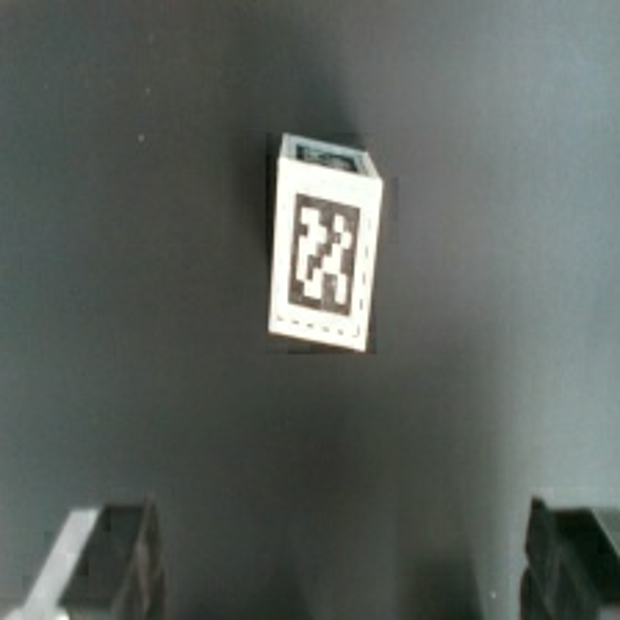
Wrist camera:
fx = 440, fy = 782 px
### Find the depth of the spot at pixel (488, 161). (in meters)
About 0.158 m

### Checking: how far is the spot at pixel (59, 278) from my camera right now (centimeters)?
About 16.0 cm

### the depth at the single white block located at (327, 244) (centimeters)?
About 13.1 cm

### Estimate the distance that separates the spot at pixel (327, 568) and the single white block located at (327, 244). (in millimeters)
About 95 mm

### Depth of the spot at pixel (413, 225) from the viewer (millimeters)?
About 161 mm

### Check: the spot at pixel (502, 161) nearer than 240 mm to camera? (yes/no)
Yes

